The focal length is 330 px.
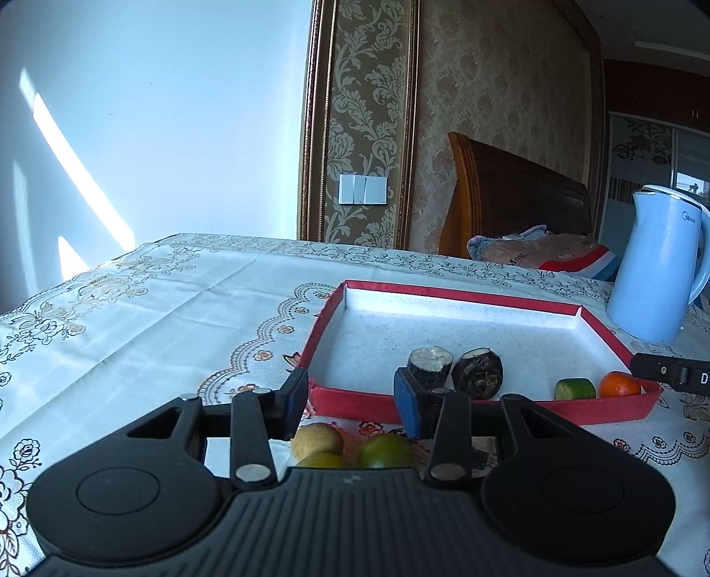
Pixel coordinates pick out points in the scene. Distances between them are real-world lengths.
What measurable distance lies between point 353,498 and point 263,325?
1.001 ft

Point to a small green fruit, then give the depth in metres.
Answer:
(575, 389), 0.209 metres

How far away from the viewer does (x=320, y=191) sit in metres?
0.911

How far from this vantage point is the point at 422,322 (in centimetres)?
36.7

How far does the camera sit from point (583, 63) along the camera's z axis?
1.738 meters

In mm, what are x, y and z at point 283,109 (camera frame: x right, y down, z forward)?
(-187, -511, 800)

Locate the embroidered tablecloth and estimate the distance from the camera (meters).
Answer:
(155, 311), 0.348 meters

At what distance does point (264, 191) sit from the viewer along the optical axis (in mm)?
869

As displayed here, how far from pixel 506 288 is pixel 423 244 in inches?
31.35

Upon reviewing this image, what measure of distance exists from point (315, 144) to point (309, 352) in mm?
754

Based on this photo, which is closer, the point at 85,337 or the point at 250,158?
the point at 85,337

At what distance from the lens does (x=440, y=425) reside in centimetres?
8.0

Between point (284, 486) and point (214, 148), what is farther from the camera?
point (214, 148)

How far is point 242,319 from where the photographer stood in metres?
0.351

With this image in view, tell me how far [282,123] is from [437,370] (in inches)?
32.44

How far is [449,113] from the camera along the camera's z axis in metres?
1.145

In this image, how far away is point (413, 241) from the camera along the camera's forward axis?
4.105 feet

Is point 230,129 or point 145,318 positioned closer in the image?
point 145,318

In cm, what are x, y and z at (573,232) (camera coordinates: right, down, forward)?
(155.3, -43.7, 191.6)
